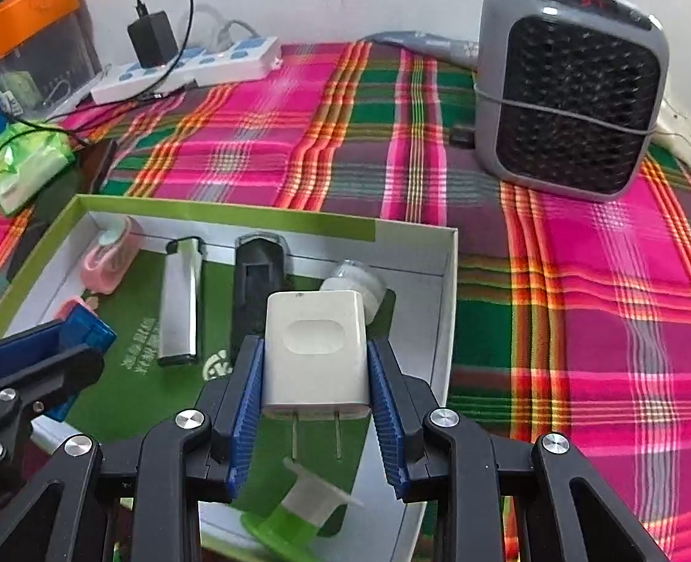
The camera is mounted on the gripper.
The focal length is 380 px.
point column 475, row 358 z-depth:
162 mm
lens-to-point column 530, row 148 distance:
189 mm
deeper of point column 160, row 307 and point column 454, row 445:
point column 160, row 307
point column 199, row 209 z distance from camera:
187 mm
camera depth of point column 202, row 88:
351 mm
